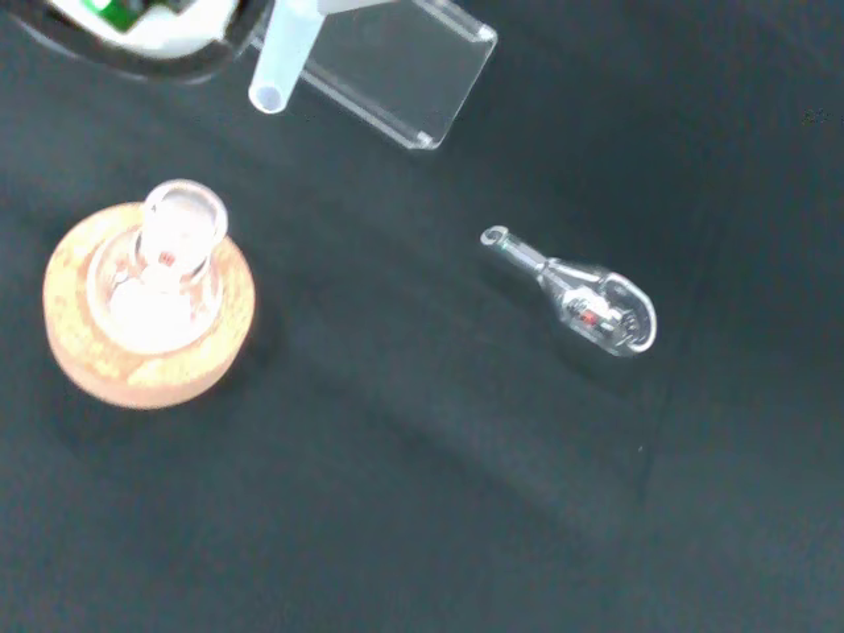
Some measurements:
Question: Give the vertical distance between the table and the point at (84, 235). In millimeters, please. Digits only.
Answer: 23

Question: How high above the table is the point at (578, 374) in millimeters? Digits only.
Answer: 0

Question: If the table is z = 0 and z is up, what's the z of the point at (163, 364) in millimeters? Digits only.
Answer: 24

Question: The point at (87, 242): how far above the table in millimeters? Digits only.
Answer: 25

